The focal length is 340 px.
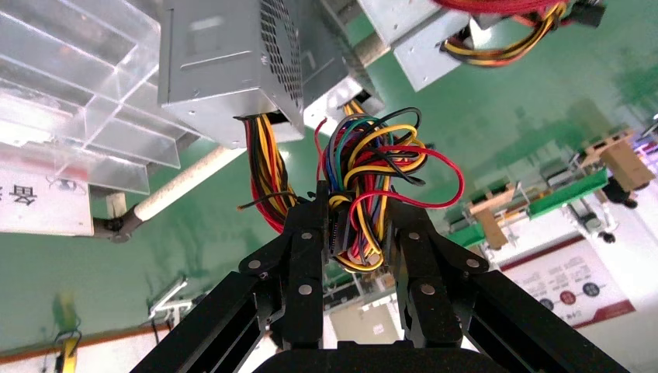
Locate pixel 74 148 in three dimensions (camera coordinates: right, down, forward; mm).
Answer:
(-296, -48, 387)

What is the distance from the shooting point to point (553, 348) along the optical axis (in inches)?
2.84

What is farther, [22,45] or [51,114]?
[51,114]

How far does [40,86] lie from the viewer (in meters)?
0.334

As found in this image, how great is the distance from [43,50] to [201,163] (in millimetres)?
200

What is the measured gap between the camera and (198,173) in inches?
18.13

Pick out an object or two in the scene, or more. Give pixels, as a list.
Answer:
- power supply (225,66)

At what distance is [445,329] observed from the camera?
0.076 meters

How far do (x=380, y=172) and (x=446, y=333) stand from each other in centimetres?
7.6

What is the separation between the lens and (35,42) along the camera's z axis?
28.9cm

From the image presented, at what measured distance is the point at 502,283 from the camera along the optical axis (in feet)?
0.301

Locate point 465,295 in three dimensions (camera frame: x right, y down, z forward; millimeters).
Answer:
(39, 31, 98)

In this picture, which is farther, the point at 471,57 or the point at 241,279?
the point at 471,57

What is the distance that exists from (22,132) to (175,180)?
0.551 feet

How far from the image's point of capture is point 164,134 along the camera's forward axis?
46.6 cm

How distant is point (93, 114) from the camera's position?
363 mm

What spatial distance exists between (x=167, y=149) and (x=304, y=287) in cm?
44.8

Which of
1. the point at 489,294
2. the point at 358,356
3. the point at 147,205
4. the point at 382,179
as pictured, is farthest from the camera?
the point at 147,205
